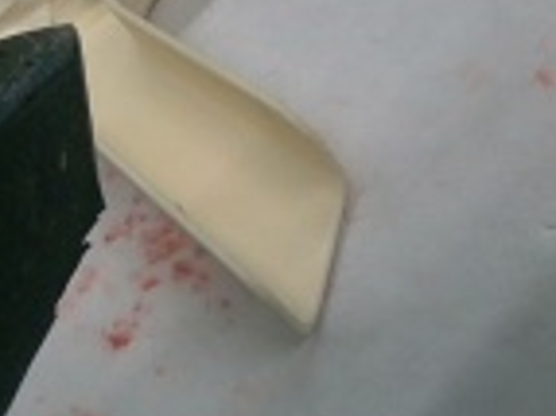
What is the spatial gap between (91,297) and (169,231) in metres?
0.02

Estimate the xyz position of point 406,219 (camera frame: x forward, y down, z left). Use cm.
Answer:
(15.3, 0.2, -2.4)

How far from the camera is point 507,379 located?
135 mm

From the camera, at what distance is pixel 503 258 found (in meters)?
0.14

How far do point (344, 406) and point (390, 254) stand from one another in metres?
0.03

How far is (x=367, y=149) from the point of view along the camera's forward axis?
0.16m

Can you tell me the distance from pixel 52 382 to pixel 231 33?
81mm

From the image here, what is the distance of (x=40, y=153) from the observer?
95 millimetres

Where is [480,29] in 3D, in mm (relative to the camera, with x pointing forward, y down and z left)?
(164, -36, -41)

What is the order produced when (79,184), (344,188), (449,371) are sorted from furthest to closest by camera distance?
1. (344,188)
2. (449,371)
3. (79,184)

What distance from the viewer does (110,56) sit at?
0.20m

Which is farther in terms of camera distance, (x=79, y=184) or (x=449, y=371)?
(x=449, y=371)

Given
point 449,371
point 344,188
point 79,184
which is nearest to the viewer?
point 79,184

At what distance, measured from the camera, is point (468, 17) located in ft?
0.54

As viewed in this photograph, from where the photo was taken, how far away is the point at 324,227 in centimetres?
15.8

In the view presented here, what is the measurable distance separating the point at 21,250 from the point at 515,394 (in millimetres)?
81

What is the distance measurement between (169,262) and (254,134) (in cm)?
3.1

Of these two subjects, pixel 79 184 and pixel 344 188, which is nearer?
pixel 79 184

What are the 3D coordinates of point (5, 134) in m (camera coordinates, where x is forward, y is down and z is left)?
(0.086, -0.008, 0.027)

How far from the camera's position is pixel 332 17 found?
7.03 inches

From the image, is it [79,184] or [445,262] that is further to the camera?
[445,262]

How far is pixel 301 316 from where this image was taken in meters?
0.15
